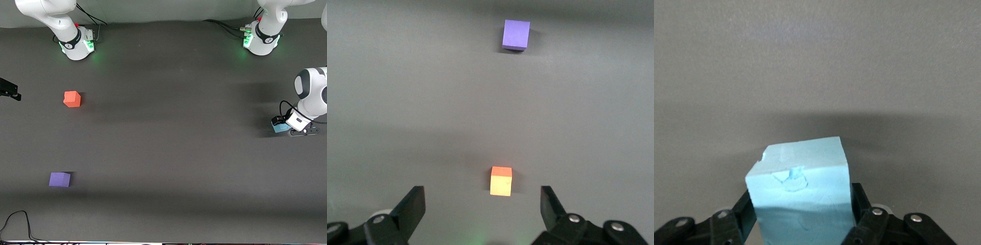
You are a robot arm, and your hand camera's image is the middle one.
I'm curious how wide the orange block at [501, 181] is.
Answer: Around 6.1 cm across.
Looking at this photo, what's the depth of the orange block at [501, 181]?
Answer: Somewhere near 56.6 cm.
